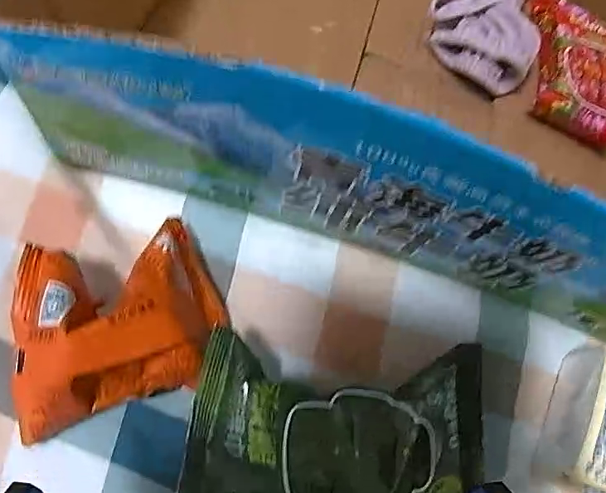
**Question:** is the surface at [446, 379] further away than 30 cm from cam
Answer yes or no.
**Answer:** No

**Question:** what is distance between the surface at [192, 139] and the surface at [380, 336]
(in cm) Digits only.
**Answer:** 11.4

**Question:** Could you estimate how far the surface at [380, 336] is from the camera (cm)? Digits only.
**Answer:** 21.8

**Question:** distance camera the surface at [549, 104]
(in cm) Digits only.
**Answer:** 25.1

